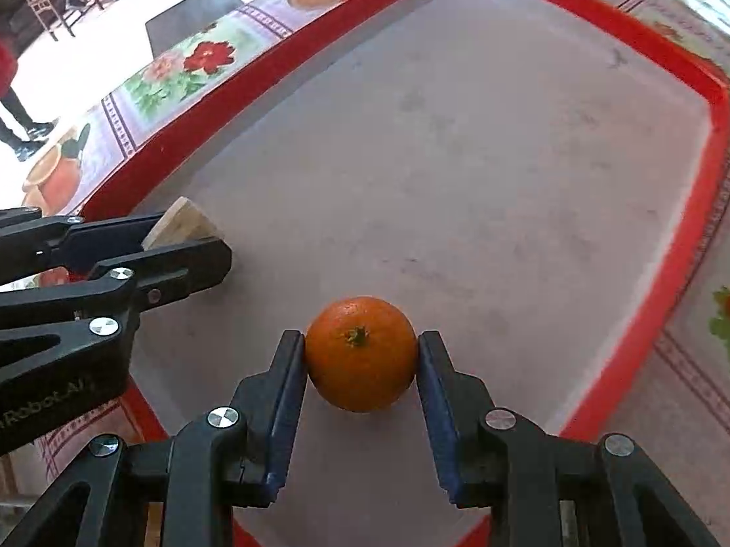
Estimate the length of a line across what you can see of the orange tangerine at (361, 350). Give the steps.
Real span ~ 3.4 cm
Opposite edges: (361, 296), (361, 413)
Span in the image = 413 - 296 = 117 px
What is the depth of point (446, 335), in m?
0.14
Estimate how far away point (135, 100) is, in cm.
23.0
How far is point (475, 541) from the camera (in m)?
0.09
